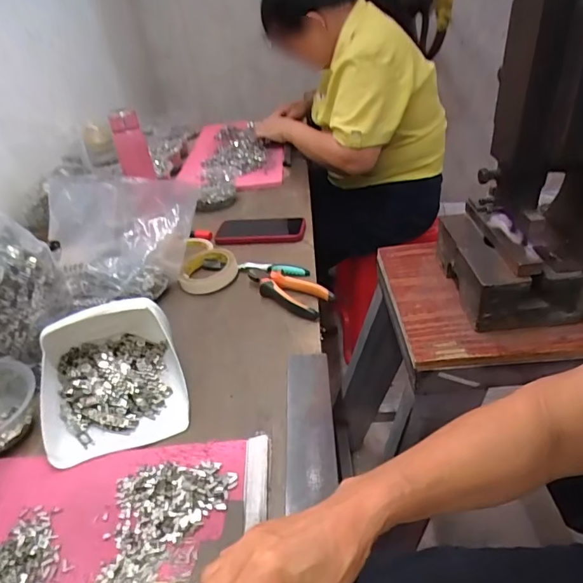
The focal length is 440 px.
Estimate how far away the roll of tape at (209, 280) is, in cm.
73.5
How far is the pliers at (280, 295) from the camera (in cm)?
66.7
